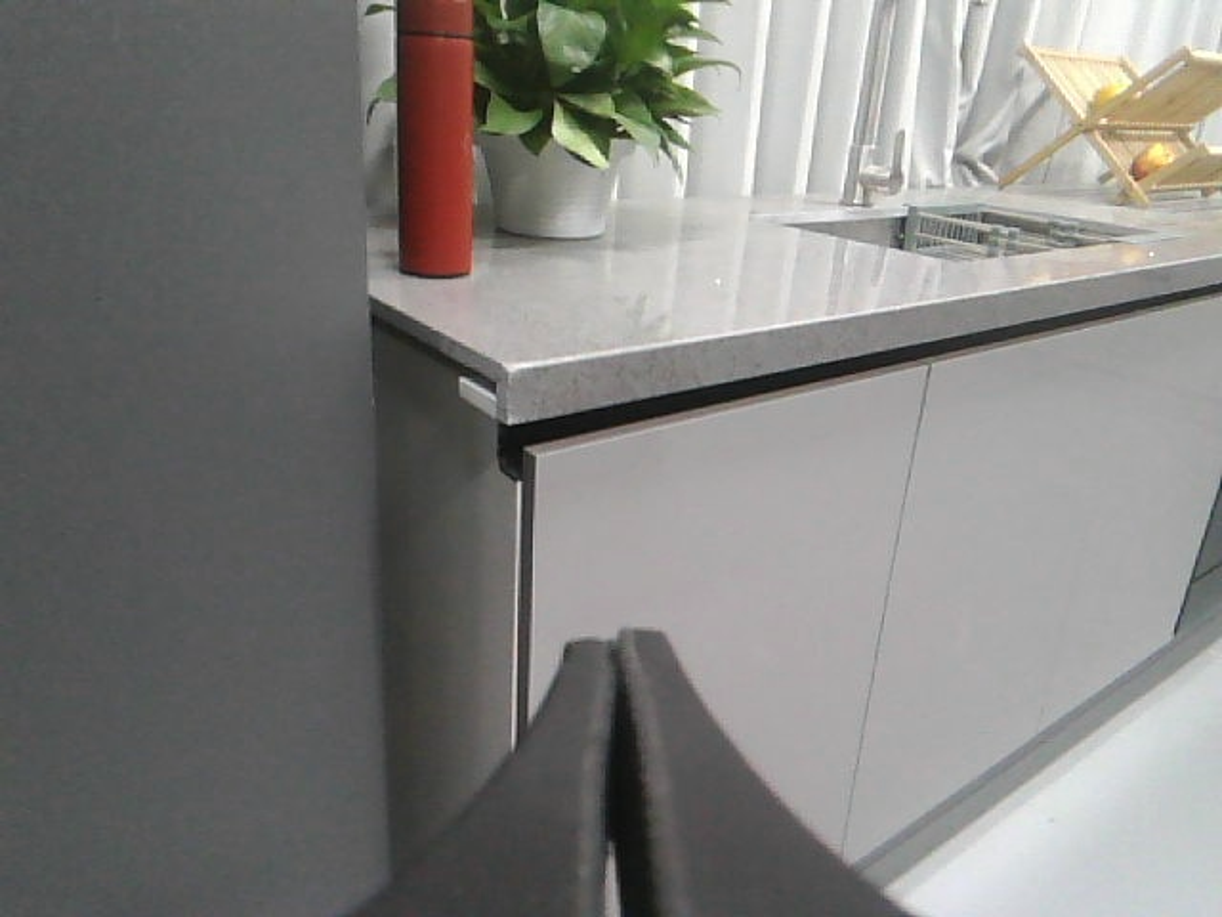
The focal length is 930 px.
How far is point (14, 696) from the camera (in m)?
0.46
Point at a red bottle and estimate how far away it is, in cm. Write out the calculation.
Position in the image: (434, 48)
Edge pixels: (398, 138), (472, 138)
Size in pixels = 472 − 398 = 74 px
Physical size ≈ 6.3 cm
Distance = focal length × physical size / size in pixels = 930 × 6.3 / 74 = 79.2 cm
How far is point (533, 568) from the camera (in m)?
0.70
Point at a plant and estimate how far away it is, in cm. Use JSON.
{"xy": [579, 75], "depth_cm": 95.0}
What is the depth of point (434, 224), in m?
0.83
